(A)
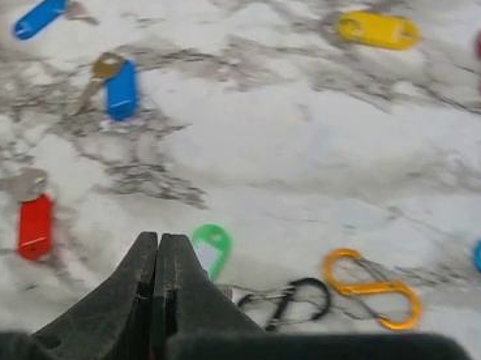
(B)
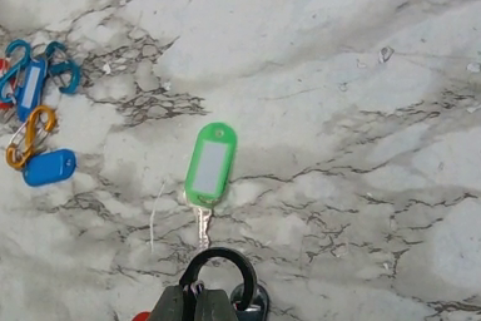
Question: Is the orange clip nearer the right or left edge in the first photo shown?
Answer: right

